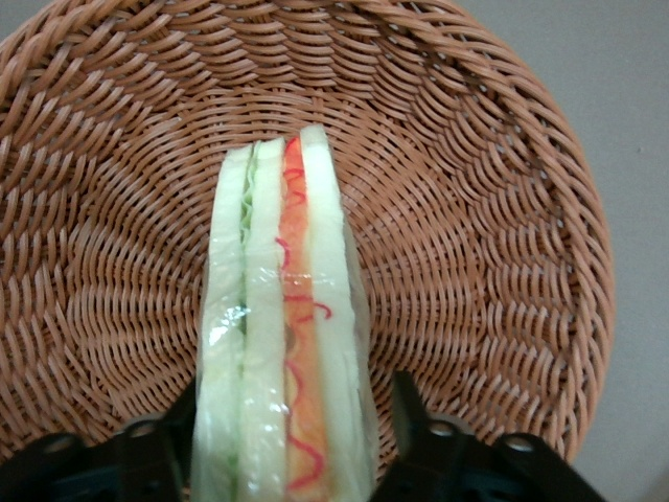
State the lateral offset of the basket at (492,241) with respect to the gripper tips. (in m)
right 0.088
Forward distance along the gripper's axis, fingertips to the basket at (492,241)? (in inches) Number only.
1.6
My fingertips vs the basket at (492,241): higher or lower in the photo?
lower
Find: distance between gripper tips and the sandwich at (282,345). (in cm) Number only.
5.1
